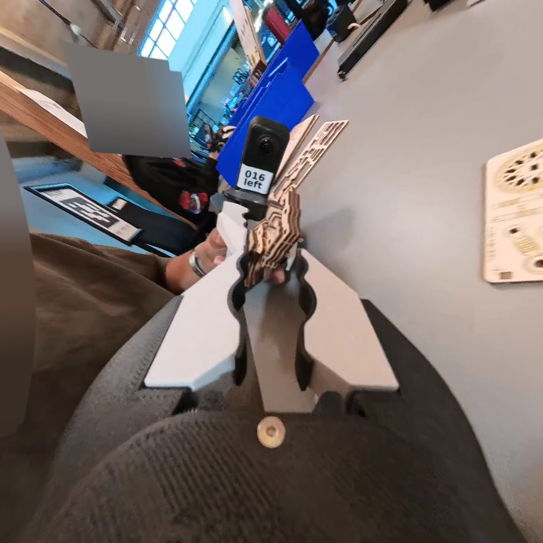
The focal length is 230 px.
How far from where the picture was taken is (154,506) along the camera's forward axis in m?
0.040

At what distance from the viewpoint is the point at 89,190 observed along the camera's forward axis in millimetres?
4863

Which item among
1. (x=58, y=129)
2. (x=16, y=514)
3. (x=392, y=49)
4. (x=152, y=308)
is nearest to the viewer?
(x=16, y=514)

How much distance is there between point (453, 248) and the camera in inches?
5.73

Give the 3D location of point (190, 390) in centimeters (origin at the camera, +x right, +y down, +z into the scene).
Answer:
(-2.2, 3.2, 6.2)

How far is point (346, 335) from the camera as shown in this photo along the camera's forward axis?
7.7 cm

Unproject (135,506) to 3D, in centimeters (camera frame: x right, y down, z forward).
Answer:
(-2.4, 4.1, 4.1)

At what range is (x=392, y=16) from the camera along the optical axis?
401 mm

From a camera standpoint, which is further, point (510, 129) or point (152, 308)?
point (152, 308)

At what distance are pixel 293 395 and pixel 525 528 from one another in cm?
12.9

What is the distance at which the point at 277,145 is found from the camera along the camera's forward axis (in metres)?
0.256

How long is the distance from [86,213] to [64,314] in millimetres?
768

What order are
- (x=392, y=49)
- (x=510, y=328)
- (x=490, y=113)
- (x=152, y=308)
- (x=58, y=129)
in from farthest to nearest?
1. (x=58, y=129)
2. (x=392, y=49)
3. (x=152, y=308)
4. (x=490, y=113)
5. (x=510, y=328)

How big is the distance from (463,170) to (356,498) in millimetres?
206

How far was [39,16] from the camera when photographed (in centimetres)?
320.7

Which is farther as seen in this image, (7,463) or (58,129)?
(58,129)

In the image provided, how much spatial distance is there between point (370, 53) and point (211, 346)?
582mm

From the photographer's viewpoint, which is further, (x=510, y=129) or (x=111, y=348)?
(x=111, y=348)

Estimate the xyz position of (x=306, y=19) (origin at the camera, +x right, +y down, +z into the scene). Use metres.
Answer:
(0.196, -1.411, 1.306)

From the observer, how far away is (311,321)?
3.23 inches

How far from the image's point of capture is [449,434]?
5.3 centimetres

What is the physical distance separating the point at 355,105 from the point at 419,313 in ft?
1.189

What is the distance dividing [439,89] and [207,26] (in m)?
6.891
